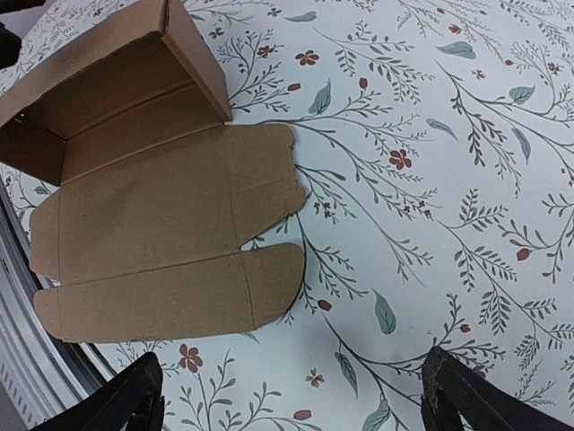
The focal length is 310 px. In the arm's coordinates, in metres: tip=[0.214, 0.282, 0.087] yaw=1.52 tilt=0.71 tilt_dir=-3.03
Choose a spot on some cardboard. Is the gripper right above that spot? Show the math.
Cardboard: at (117, 118)
Where the gripper would land: (310, 339)
Gap right in the image ≈ -0.162 m
Gap up in the image ≈ 0.171 m
Image right, in the arm's axes = (cos(yaw), sin(yaw)) = (cos(1.52), sin(1.52)) = (0.051, 0.999)
Image up, in the arm's axes = (-sin(yaw), cos(yaw)) = (-0.999, 0.051)
Move = gap right · image right + gap up · image up = -0.162 · (0.051, 0.999) + 0.171 · (-0.999, 0.051) = (-0.179, -0.153) m
Target = tip + move = (0.214, 0.282) + (-0.179, -0.153) = (0.035, 0.129) m
Distance to move = √((-0.179)² + (-0.153)²) = 0.235 m
Lined up (within 0.02 m)? 0.235 ≥ 0.02, so no
